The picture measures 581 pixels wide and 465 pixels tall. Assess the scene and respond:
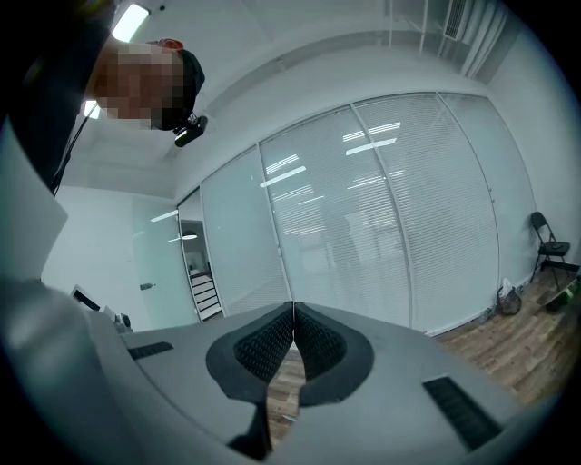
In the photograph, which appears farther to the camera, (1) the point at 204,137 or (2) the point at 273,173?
(1) the point at 204,137

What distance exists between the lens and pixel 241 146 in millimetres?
1489

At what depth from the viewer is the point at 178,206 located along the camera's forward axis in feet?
7.014

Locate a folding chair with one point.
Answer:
[547,238]

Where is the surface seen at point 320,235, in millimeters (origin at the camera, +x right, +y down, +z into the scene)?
(244, 12, 1145)

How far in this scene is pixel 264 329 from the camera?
75 mm

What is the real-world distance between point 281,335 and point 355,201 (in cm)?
112.9

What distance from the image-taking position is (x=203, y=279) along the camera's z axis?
2.578 metres

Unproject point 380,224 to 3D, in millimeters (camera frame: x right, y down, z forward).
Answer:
(690, -74, 958)

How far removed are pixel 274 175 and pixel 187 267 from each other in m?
2.275

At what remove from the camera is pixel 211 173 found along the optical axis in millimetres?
1698

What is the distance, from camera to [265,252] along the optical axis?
1357 mm

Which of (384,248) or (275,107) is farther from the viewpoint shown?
(275,107)

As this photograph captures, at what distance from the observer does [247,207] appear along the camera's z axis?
1439 millimetres

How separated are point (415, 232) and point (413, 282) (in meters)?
0.403

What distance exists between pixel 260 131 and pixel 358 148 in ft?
3.711

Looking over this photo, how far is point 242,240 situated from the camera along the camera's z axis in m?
1.470

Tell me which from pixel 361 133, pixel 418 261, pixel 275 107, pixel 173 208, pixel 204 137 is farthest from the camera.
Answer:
pixel 173 208
